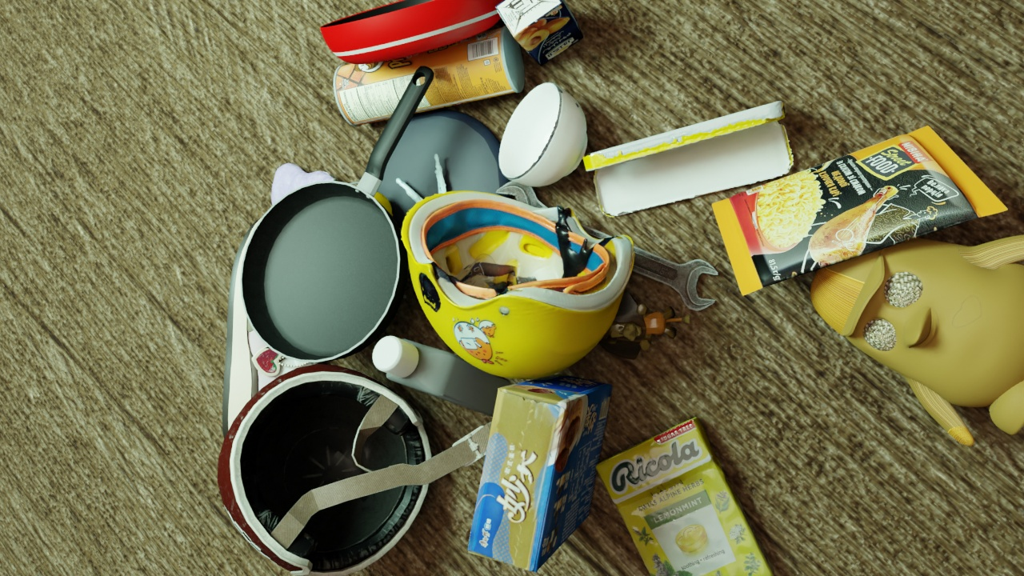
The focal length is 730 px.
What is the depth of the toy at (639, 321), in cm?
78.8
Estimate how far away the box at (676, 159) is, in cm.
77.0
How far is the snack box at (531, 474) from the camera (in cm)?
74.1
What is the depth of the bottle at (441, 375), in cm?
78.8
